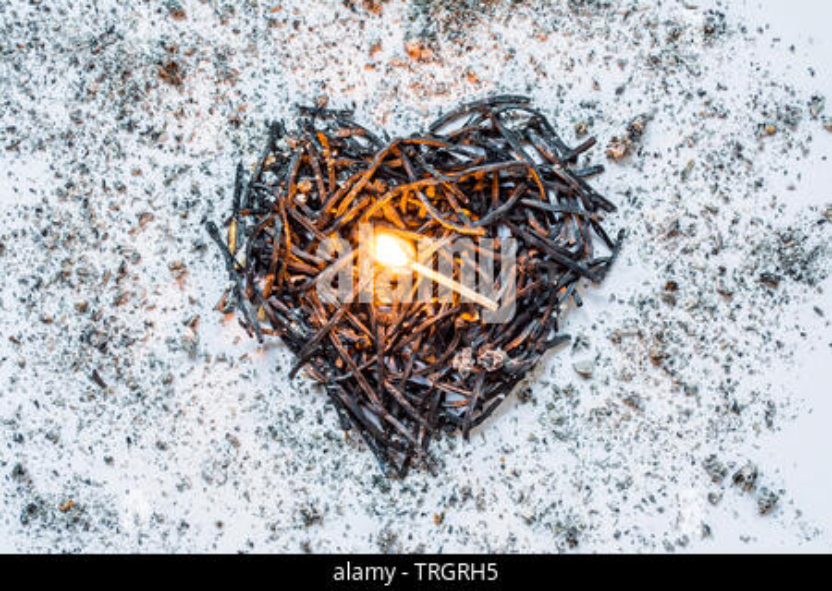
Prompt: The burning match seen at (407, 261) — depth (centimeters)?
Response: Its depth is about 37 centimeters.

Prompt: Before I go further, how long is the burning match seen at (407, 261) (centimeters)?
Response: I make the burning match seen at (407, 261) about 5 centimeters.

